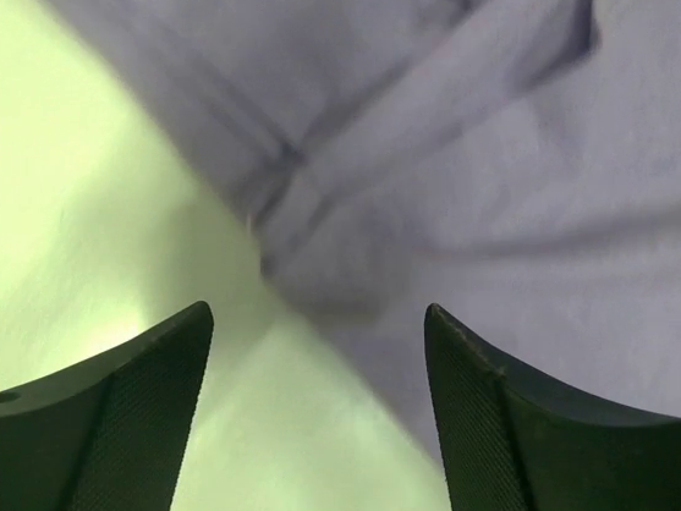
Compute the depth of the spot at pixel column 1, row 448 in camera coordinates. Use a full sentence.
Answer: The spot at pixel column 1, row 448 is at a depth of 5.5 cm.
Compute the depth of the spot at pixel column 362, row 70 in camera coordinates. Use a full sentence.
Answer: The spot at pixel column 362, row 70 is at a depth of 17.0 cm.
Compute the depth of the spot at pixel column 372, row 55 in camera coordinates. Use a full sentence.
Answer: The spot at pixel column 372, row 55 is at a depth of 17.0 cm.
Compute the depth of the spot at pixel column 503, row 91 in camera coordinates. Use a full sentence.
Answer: The spot at pixel column 503, row 91 is at a depth of 19.0 cm.
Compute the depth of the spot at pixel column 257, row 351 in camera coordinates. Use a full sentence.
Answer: The spot at pixel column 257, row 351 is at a depth of 18.7 cm.
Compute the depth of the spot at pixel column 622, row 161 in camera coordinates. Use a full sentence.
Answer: The spot at pixel column 622, row 161 is at a depth of 20.7 cm.
